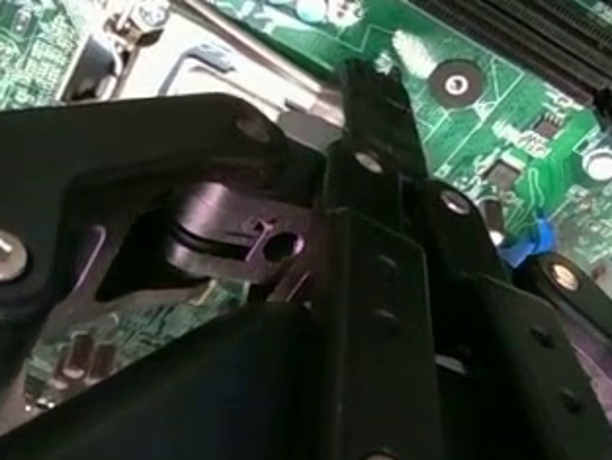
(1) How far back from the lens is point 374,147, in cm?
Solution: Roughly 14 centimeters.
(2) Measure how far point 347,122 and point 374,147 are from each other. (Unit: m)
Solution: Roughly 0.01 meters.
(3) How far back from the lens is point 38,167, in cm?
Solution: It's about 8 centimeters away.
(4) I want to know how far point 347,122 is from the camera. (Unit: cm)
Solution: Somewhere near 14 centimeters.
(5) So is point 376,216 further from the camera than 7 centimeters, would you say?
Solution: Yes.
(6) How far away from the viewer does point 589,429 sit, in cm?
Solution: That's 8 centimeters.
